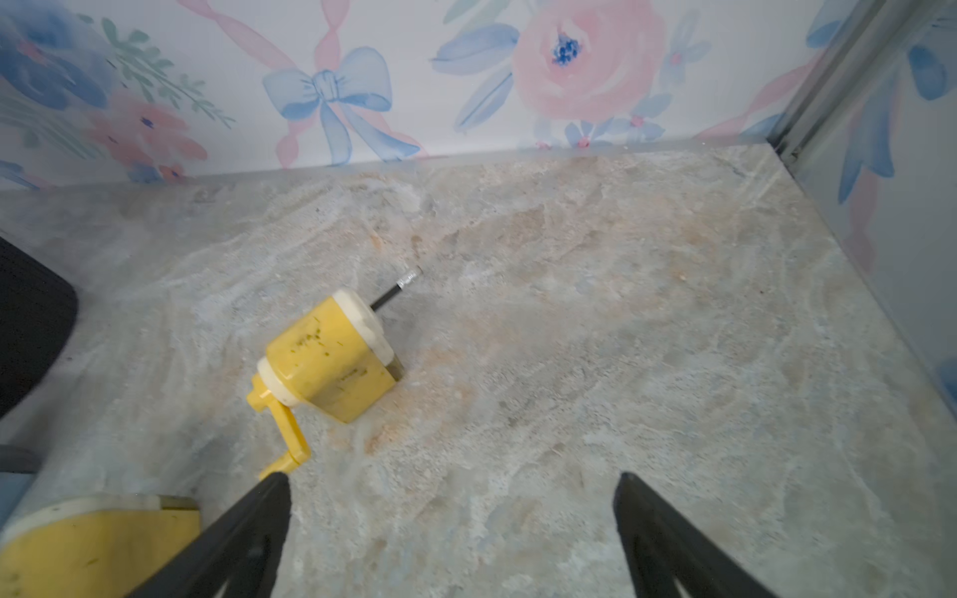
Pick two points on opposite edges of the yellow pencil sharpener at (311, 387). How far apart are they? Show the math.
Physical size ≈ 7.0 cm
Endpoints: (272, 341), (339, 420)
Apparent size = √((339 - 272)² + (420 - 341)²) = 104 px
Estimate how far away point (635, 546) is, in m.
0.084
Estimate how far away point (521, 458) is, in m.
0.231
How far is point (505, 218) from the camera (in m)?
0.340
